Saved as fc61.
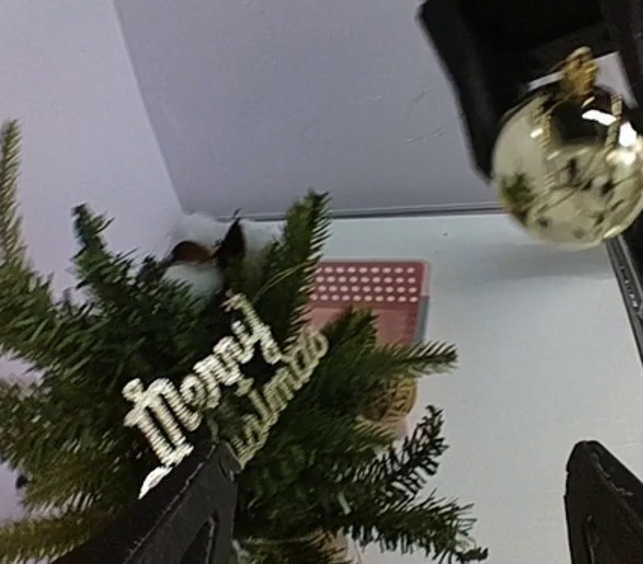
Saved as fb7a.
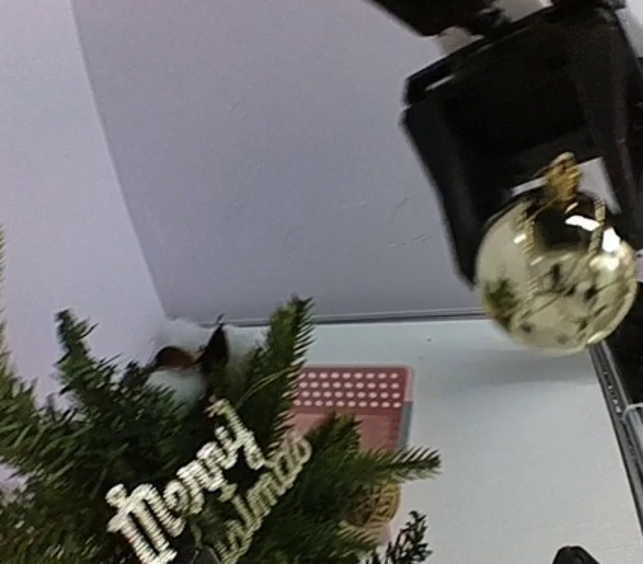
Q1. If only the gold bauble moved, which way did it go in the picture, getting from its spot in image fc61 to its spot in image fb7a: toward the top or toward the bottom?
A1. toward the bottom

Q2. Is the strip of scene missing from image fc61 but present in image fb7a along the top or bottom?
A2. top

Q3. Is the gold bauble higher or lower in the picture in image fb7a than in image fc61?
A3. lower

